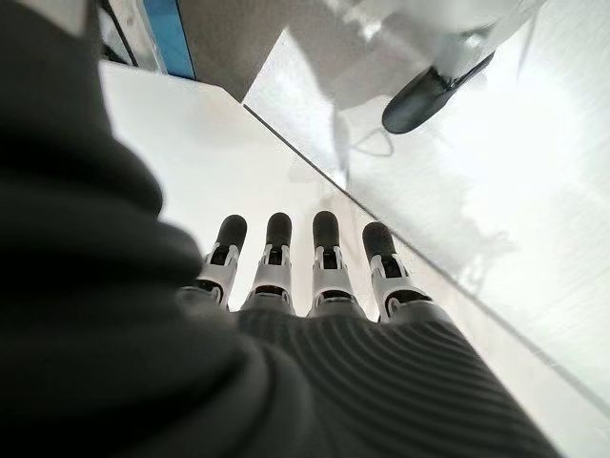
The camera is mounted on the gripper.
**Question:** Give the range difference of pixel (349,55) relative to pixel (185,156). Give it in mm.
**Answer:** 193 millimetres

**Question:** How far from the camera would you say pixel (436,196) is? Give it in mm.
**Answer:** 515 millimetres

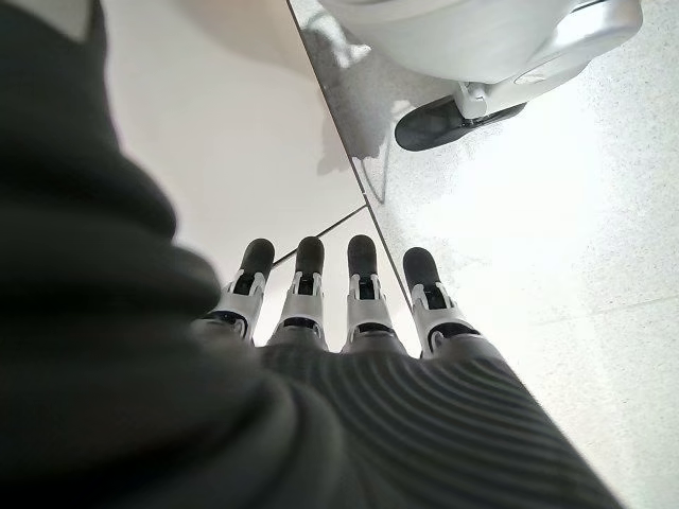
**Question:** How far from the camera would you say pixel (625,401) is? Give it in mm.
**Answer:** 521 millimetres

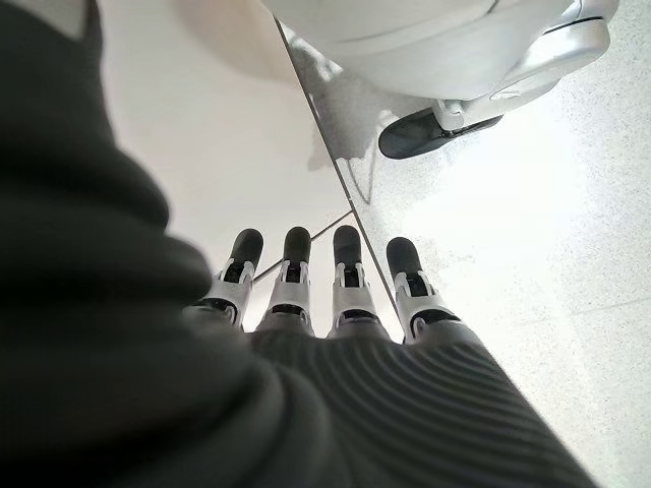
**Question:** How far from the camera would you say pixel (539,204) is? Give it in mm.
**Answer:** 511 millimetres

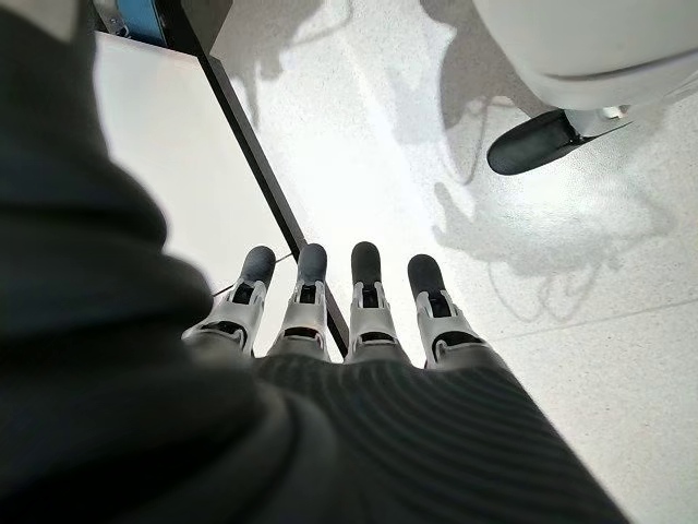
**Question:** How far from the camera would you say pixel (574,413) is? Give it in mm.
**Answer:** 573 millimetres

